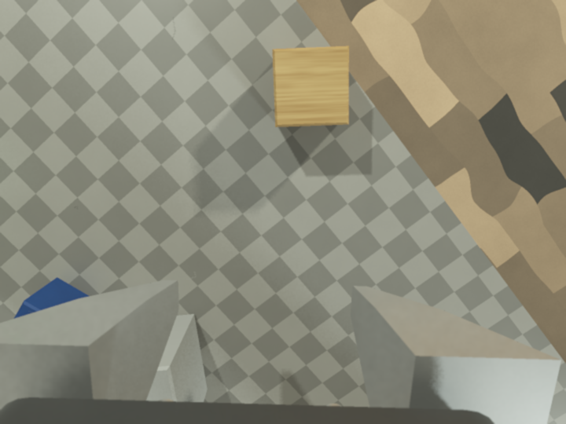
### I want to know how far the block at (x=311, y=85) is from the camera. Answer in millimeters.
I'd estimate 191mm.

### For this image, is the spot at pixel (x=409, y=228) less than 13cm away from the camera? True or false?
false

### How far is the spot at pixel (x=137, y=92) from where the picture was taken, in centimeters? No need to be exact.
Around 23cm.

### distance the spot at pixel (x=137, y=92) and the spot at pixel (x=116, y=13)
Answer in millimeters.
I get 43mm.

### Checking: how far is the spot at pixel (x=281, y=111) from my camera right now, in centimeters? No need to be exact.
About 19cm from the camera.

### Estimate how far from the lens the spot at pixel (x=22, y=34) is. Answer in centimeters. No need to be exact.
Close to 22cm.

